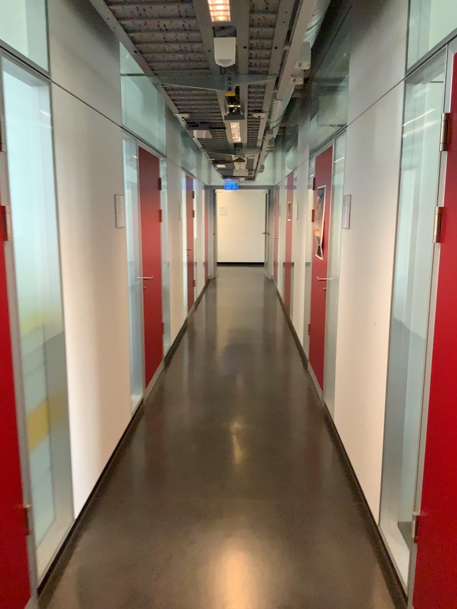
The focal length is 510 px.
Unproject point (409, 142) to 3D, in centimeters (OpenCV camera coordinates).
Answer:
(82, -70, 227)

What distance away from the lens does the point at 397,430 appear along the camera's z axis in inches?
94.3

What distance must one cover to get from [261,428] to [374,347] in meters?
1.56

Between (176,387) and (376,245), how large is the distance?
2708 millimetres

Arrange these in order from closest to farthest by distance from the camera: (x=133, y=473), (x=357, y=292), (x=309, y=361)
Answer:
(x=357, y=292)
(x=133, y=473)
(x=309, y=361)

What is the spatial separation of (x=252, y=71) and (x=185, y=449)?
2379mm

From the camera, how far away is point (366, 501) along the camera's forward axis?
2.62 meters

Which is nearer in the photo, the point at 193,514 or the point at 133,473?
the point at 193,514

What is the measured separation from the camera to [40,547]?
210cm

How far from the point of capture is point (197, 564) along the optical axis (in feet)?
7.60

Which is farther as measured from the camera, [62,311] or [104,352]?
[104,352]

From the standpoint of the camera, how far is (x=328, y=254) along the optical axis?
385cm

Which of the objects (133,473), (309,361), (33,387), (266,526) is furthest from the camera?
(309,361)

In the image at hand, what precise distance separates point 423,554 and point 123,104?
3045mm

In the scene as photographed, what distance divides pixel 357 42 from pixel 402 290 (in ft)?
5.42

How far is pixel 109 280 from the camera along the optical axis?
3211 millimetres

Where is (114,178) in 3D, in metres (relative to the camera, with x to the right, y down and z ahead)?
(-0.71, -0.75, 3.17)

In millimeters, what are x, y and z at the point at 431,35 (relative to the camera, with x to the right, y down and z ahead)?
(854, -1101, 2129)

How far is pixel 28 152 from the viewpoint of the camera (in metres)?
1.95

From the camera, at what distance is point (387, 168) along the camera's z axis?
2.32 m

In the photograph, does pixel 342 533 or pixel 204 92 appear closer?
pixel 342 533

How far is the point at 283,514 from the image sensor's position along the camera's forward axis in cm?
272

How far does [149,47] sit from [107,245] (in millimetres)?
1230
